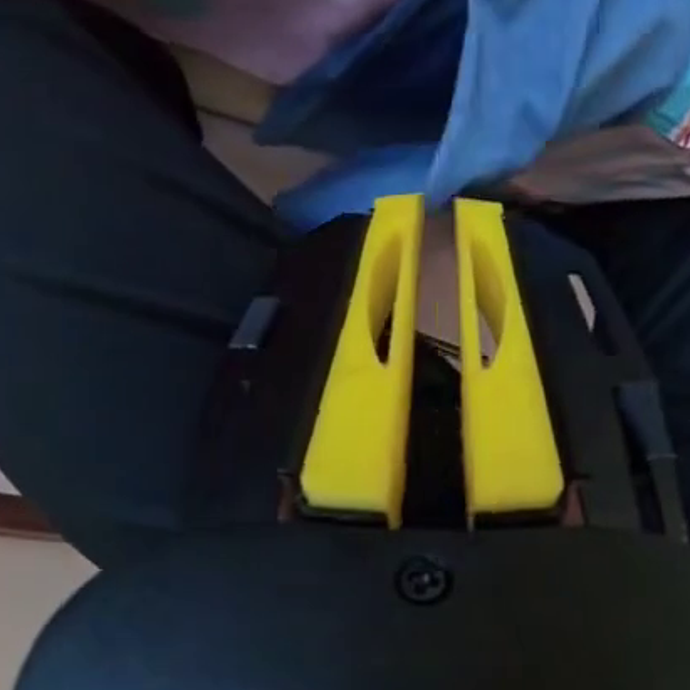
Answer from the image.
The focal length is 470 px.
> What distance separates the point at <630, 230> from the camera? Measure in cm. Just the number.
50.2
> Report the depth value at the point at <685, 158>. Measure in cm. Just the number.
35.3
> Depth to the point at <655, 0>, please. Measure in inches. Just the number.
8.3
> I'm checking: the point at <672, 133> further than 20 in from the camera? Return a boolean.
false
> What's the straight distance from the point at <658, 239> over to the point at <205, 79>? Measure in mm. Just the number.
556
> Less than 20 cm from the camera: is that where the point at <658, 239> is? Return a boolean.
false
